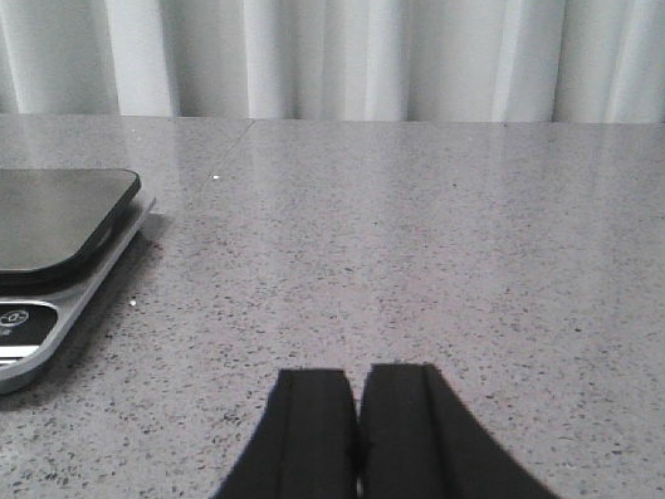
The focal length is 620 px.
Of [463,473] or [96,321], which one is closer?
[463,473]

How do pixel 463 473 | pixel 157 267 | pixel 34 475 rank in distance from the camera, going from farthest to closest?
pixel 157 267 > pixel 34 475 > pixel 463 473

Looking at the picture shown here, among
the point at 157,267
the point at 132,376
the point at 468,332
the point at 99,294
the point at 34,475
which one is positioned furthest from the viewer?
the point at 157,267

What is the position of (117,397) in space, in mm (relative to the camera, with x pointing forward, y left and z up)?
(262, 90, -62)

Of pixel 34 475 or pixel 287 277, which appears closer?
pixel 34 475

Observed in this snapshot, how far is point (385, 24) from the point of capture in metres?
0.651

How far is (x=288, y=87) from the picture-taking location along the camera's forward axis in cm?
69.6

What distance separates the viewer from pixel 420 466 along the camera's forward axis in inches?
3.21

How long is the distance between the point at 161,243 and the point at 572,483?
0.279 m

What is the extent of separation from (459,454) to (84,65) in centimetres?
74.6

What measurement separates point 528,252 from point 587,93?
379mm

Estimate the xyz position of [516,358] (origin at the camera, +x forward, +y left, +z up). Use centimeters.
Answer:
(28.5, -8.5, -5.0)

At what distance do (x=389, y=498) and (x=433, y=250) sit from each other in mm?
318

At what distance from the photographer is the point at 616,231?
1.353ft

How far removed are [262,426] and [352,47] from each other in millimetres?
644

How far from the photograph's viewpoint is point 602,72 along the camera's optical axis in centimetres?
66.9

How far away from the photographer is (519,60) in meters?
0.658

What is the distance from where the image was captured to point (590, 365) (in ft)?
0.921

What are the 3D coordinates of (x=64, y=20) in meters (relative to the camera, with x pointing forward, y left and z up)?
(0.692, 0.295, 0.252)

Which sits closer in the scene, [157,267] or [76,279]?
[76,279]

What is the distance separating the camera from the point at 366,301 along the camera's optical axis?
33.3 centimetres

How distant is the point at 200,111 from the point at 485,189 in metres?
0.378

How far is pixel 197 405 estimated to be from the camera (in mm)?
258
